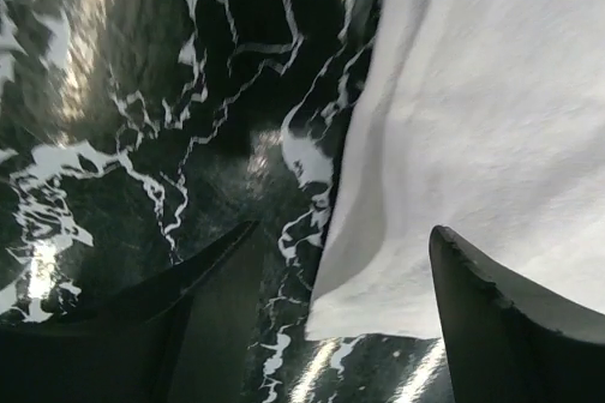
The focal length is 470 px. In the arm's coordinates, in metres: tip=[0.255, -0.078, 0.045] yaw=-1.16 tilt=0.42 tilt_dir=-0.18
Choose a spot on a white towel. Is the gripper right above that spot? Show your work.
White towel: at (544, 114)
Going straight down, the gripper lands at: (323, 179)
Offset right in the image ≈ 0.089 m
Offset up in the image ≈ 0.021 m
Image right, in the arm's axes = (cos(yaw), sin(yaw)) = (cos(-1.16), sin(-1.16)) = (0.399, -0.917)
Image up, in the arm's axes = (-sin(yaw), cos(yaw)) = (0.917, 0.399)
Move = offset right · image right + offset up · image up = 0.089 · (0.399, -0.917) + 0.021 · (0.917, 0.399) = (0.055, -0.073) m
Goal = tip + move = (0.255, -0.078) + (0.055, -0.073) = (0.310, -0.151) m
Distance to move = √(0.055² + (-0.073)²) = 0.091 m
Lined up (within 0.02 m)? 0.091 ≥ 0.02, so no
